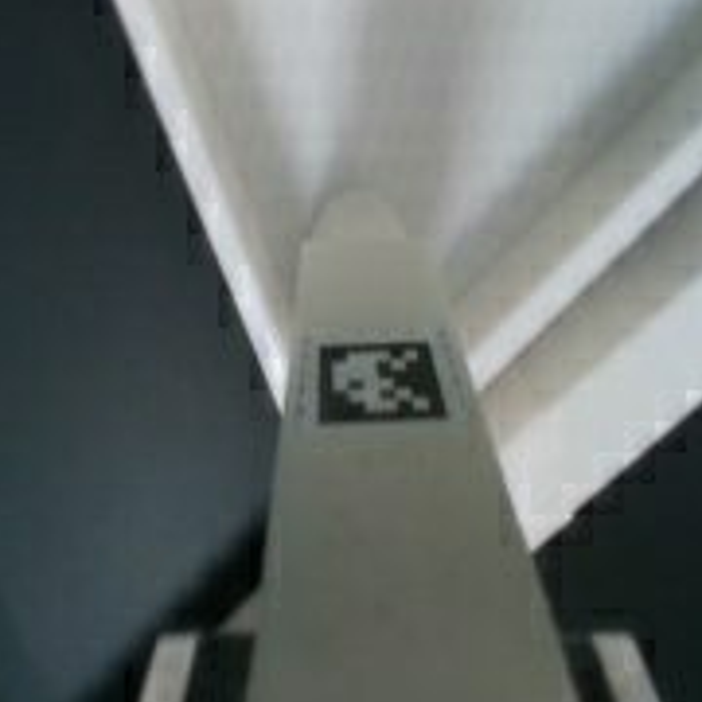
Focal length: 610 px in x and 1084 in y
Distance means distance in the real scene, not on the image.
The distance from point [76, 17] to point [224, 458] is 8.2 centimetres.
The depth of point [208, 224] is 15.1 centimetres.
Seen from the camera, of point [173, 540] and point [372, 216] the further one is point [173, 540].
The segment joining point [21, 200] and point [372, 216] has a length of 9.9 centimetres.
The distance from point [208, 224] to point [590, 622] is 14.9 centimetres.
